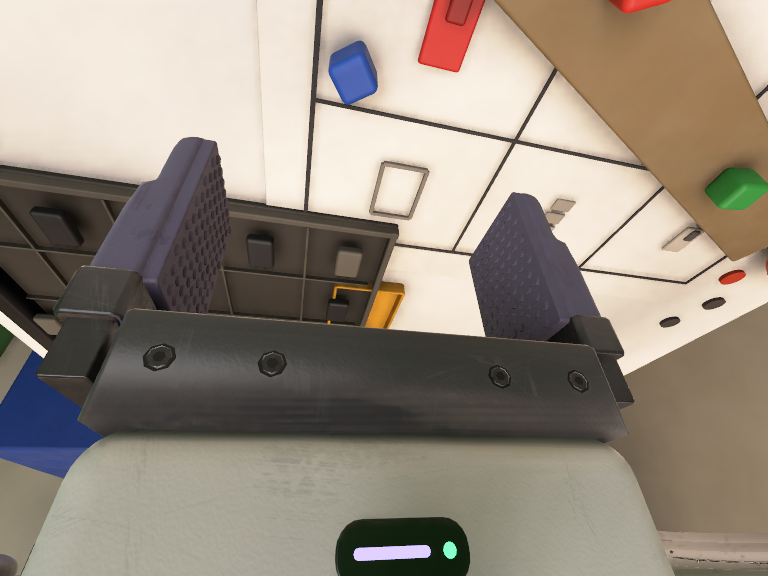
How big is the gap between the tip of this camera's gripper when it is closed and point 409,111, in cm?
19.8

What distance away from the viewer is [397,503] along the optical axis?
0.053 metres

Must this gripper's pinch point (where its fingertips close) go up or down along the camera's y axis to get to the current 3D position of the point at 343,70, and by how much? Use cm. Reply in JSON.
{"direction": "up", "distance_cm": 11.6}

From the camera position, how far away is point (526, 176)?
0.343 metres

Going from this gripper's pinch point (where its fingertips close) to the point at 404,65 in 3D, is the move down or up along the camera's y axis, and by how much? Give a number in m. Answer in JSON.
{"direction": "up", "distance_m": 0.135}

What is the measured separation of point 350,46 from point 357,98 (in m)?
0.032

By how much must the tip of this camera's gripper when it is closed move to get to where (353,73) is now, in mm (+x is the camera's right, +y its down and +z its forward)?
(-14, -115, 109)

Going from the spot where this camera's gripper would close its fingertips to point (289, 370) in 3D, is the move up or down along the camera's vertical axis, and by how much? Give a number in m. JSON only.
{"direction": "down", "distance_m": 0.042}

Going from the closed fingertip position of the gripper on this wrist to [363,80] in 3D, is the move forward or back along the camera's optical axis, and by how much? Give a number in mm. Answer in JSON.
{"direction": "forward", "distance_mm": 113}

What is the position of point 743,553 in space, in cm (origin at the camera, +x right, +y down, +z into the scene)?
(39.5, 29.2, 39.1)

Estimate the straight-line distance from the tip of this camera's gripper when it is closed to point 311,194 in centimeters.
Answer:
24.2

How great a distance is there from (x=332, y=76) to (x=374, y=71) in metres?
0.031

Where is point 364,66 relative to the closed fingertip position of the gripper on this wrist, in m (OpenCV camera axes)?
(-0.006, -0.118, 0.106)

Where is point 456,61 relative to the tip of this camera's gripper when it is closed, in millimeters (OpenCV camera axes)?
(58, -133, 125)

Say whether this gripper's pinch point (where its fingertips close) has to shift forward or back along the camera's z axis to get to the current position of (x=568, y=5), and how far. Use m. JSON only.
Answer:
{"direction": "forward", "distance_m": 0.078}

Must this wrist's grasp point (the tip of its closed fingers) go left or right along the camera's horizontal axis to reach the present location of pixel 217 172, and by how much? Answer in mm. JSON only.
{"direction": "left", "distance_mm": 43}

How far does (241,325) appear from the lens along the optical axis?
0.064 metres

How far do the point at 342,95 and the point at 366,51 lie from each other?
0.031 m

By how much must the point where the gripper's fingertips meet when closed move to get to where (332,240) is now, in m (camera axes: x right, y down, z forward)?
(-0.051, -0.026, 0.271)

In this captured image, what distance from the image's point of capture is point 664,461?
2038mm
